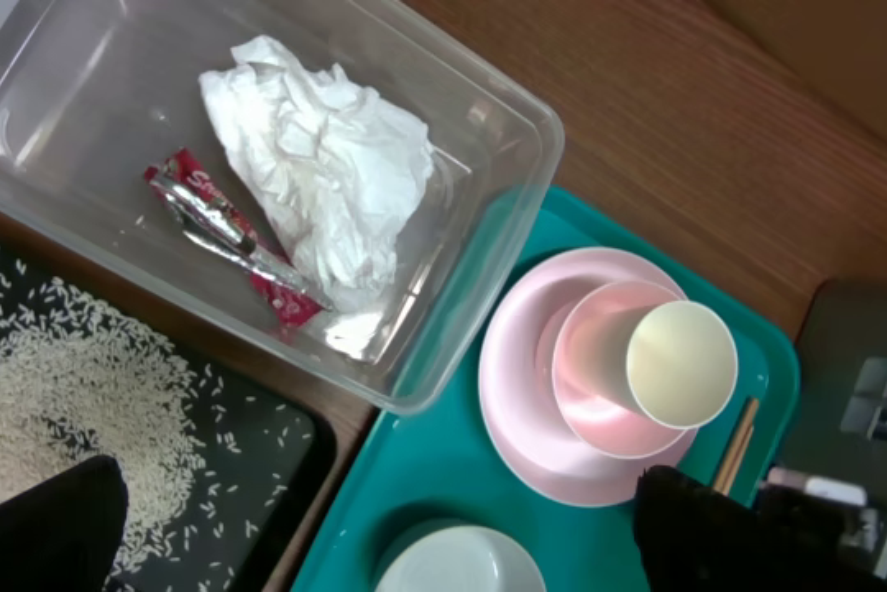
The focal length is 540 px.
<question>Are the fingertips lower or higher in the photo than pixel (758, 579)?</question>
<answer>In the photo, the fingertips appear higher than pixel (758, 579).</answer>
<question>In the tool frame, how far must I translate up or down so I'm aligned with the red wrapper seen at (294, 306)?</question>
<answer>The gripper's vertical error to the red wrapper seen at (294, 306), expressed in its own frame, is 84 millimetres down.</answer>
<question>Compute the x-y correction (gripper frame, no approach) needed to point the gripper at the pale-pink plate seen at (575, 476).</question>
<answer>You'd move 142 millimetres to the right and 219 millimetres down.</answer>
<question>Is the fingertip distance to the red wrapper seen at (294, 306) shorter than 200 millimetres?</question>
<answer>nope</answer>
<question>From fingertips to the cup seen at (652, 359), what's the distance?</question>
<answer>284 millimetres, roughly.</answer>
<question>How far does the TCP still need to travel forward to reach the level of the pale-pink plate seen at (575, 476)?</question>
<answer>About 225 millimetres, forward only.</answer>
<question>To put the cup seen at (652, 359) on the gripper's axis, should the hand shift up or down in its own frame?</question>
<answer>In the gripper's own frame, the vertical direction toward the cup seen at (652, 359) is down.</answer>
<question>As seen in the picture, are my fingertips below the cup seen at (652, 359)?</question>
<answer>Yep.</answer>
